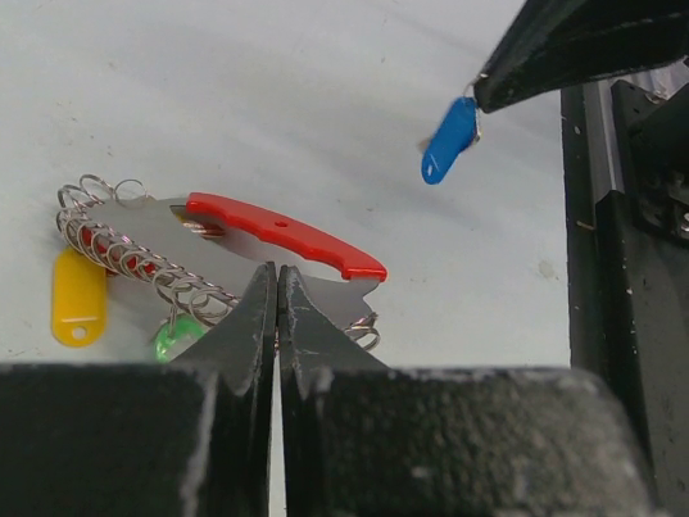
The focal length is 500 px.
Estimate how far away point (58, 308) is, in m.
0.221
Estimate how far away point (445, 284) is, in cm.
29.0
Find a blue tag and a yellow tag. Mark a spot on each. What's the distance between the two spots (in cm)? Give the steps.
Blue tag: pixel (453, 136), depth ≈ 24.5 cm
Yellow tag: pixel (80, 281), depth ≈ 23.0 cm
Offset in the image plane ≈ 19.0 cm
Depth offset = 24.5 − 23.0 = 1.5 cm
Total distance = √(offset in the image plane² + depth offset²) = √(19.0² + 1.5²) = 19.1 cm
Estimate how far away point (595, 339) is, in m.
0.309
